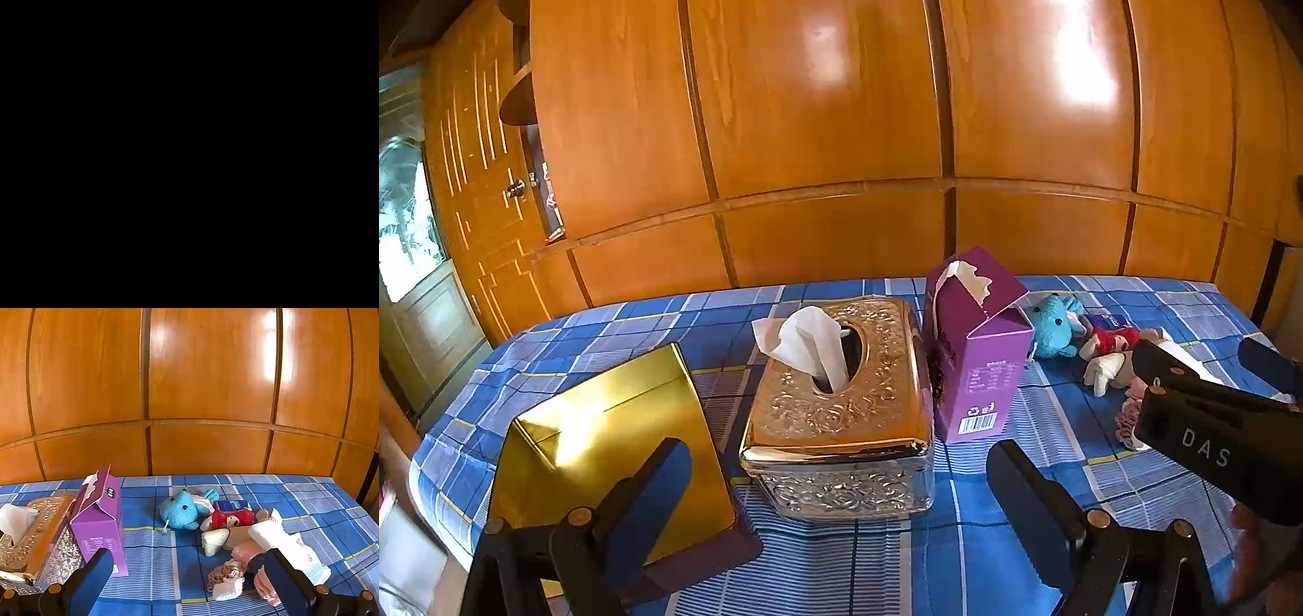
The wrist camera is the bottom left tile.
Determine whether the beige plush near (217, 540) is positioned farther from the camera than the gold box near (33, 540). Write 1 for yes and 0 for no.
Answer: 1
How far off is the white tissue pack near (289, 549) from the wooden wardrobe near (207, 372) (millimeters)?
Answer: 456 mm
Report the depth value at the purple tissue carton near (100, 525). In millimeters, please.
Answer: 193 mm
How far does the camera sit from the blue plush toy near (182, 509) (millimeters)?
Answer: 335 mm
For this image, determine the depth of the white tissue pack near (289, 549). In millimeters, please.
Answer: 225 mm
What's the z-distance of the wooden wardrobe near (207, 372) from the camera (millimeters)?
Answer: 473 mm
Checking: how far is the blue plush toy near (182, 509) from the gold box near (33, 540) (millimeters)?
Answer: 254 mm
